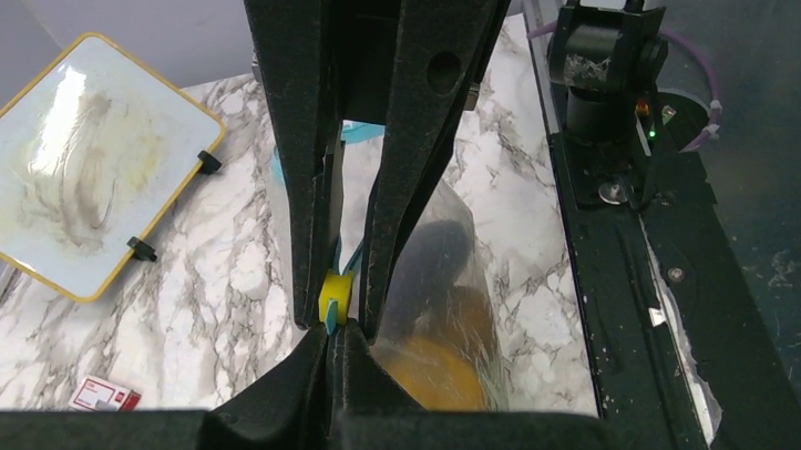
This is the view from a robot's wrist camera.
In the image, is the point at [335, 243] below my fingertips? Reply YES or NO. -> NO.
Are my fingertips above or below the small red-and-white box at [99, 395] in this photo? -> Above.
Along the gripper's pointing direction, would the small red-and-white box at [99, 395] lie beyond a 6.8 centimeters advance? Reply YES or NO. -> YES.
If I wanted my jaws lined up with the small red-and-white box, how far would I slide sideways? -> Left 25.4 centimeters.
